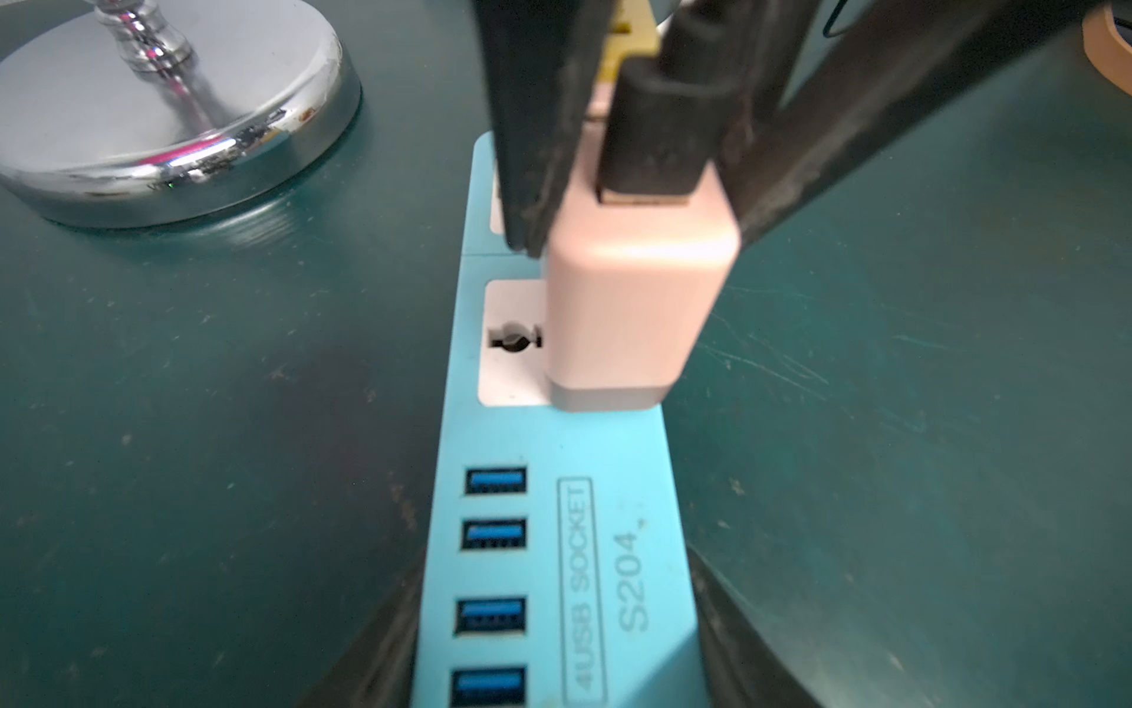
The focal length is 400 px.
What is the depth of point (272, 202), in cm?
15.9
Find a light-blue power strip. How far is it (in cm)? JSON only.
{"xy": [560, 606], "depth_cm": 6.9}
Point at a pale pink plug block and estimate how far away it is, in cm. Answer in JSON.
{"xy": [638, 261], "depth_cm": 5.7}
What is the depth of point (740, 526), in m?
0.100
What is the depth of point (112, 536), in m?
0.098
